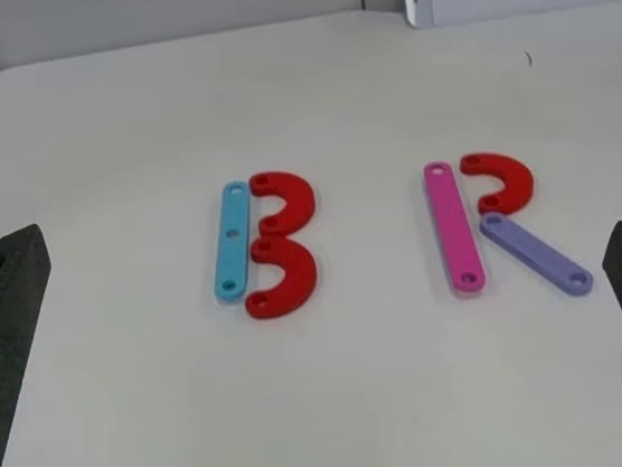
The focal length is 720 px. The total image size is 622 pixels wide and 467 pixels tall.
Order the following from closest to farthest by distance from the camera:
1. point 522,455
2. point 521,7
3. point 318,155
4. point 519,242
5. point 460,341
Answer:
point 522,455, point 460,341, point 519,242, point 318,155, point 521,7

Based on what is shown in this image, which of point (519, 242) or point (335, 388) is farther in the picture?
point (519, 242)

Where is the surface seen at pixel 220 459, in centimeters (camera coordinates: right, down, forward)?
(-4.7, 11.8, 37.0)

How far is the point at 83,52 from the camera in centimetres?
76.4

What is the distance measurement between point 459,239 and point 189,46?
15.83 inches

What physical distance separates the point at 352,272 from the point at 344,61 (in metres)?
0.270

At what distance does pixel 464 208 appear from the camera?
49.1 centimetres

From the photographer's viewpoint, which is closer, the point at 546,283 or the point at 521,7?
the point at 546,283

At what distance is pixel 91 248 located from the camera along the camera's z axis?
1.684 ft

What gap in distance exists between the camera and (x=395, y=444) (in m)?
0.366

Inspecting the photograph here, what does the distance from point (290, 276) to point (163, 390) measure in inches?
4.21

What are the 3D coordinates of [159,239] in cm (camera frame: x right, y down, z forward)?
(-10.8, 0.4, 51.1)

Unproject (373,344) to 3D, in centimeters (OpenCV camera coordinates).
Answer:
(3.5, 6.4, 41.5)

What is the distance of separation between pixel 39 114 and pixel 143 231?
23.3 centimetres

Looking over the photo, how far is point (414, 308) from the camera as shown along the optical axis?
43.1cm

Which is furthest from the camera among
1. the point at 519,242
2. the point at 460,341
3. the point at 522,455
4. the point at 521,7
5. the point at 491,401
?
the point at 521,7

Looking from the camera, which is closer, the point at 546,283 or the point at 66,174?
the point at 546,283

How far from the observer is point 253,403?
395 millimetres

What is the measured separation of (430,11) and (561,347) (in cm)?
41.4

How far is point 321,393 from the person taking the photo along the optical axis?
15.56 inches

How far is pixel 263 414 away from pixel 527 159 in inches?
10.56

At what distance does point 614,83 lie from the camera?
1.890ft

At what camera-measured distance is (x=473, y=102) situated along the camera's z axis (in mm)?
582
